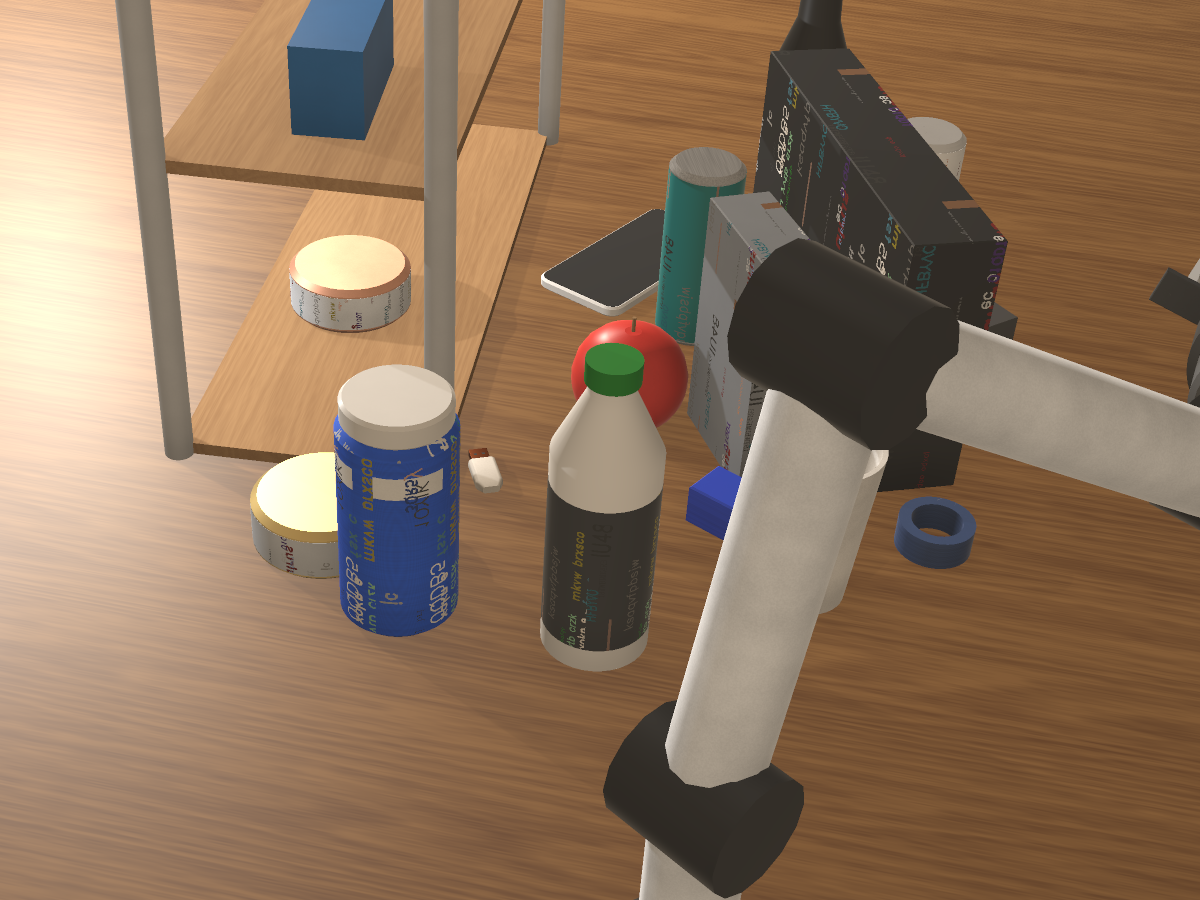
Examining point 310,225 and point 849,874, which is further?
point 310,225

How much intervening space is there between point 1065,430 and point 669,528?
439 mm

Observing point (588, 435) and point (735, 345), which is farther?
point (588, 435)

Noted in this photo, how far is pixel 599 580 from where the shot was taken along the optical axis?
919 millimetres

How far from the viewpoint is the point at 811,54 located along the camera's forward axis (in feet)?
3.990

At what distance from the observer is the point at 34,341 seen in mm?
1191

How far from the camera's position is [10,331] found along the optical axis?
1.199 m

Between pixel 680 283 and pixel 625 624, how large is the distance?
1.111 ft

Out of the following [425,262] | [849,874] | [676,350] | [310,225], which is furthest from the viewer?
[310,225]

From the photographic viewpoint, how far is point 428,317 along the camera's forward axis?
3.313ft

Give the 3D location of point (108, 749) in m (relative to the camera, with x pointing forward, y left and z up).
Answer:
(0.890, 0.253, -0.154)

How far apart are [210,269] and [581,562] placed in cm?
50.0

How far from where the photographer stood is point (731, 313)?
1.063m

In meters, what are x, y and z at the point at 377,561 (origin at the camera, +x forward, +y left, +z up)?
(0.933, 0.120, -0.060)

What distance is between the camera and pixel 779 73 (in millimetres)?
1203

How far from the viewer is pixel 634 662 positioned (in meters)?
0.966

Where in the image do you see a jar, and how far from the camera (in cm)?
(397, 499), 90.7 cm

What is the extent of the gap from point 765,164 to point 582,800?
0.548 metres
